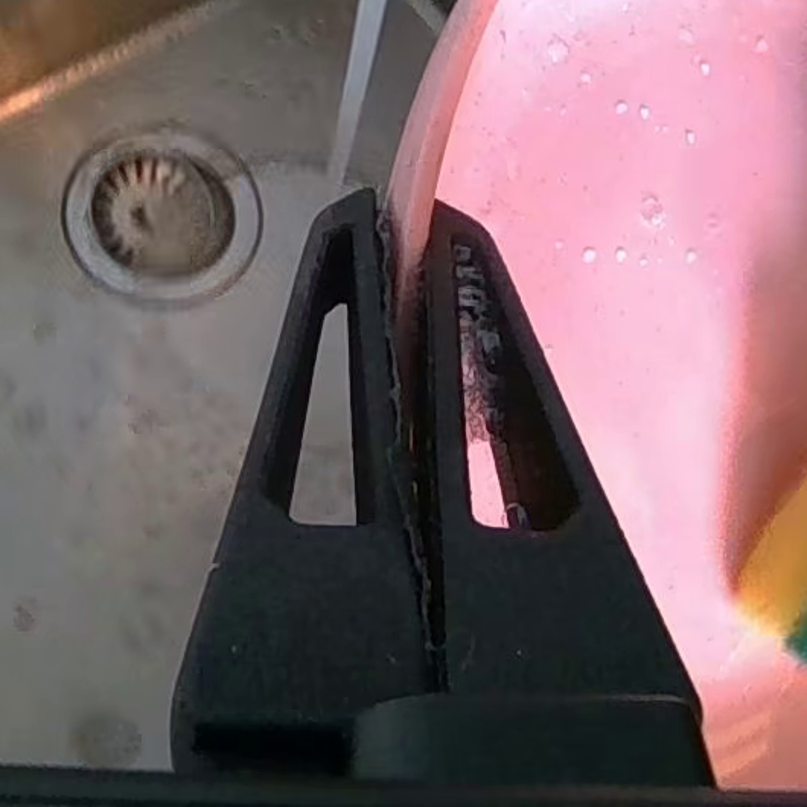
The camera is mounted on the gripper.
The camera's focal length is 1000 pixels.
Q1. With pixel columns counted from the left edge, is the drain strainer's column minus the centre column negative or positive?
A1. negative

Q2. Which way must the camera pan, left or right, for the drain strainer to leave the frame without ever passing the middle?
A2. right

